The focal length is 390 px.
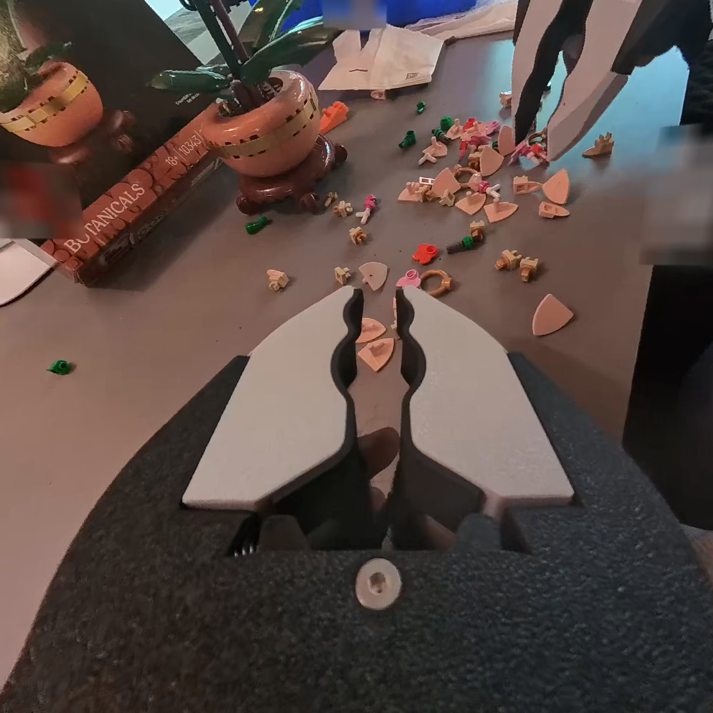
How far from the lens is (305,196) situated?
0.267 meters

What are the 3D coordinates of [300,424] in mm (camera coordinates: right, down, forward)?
(-11, 13, 80)

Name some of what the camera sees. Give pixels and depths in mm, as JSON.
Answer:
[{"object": "grey table", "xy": [119, 355], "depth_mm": 264}, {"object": "dark box", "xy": [44, 82], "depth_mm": 250}, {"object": "white paper bag", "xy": [382, 61], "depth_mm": 336}, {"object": "brick-built plant pot", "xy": [268, 126], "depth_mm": 228}]

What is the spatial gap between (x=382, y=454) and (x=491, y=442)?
10.4 centimetres

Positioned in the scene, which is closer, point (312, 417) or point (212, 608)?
point (212, 608)

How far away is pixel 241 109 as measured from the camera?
24.1cm

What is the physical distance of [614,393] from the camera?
15.2 cm

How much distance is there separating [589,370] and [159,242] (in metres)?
0.327

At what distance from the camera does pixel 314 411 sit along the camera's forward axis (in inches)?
3.23

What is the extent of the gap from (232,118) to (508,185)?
0.179 meters

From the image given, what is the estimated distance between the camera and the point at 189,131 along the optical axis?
0.298 m

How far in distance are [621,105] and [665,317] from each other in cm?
15.5

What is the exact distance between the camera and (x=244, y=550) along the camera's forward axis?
0.065 meters

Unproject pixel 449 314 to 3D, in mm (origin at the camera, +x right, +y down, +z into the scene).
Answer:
(27, -13, 107)

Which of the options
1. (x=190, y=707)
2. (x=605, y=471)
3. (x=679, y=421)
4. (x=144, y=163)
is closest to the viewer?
(x=190, y=707)

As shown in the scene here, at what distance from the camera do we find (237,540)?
0.064m

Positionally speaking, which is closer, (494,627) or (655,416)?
(494,627)

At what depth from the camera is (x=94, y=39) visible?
0.859ft
